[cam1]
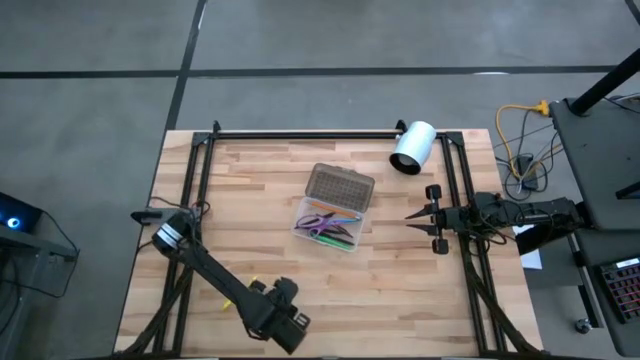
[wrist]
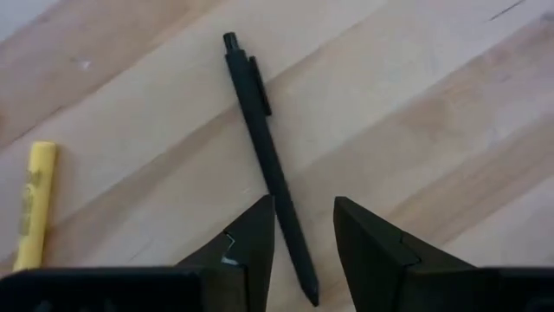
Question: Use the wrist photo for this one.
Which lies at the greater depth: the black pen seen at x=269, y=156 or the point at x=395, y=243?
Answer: The black pen seen at x=269, y=156

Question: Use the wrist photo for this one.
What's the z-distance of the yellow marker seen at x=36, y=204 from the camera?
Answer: 0.15 m

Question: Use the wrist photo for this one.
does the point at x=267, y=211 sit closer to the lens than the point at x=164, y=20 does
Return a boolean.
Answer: True

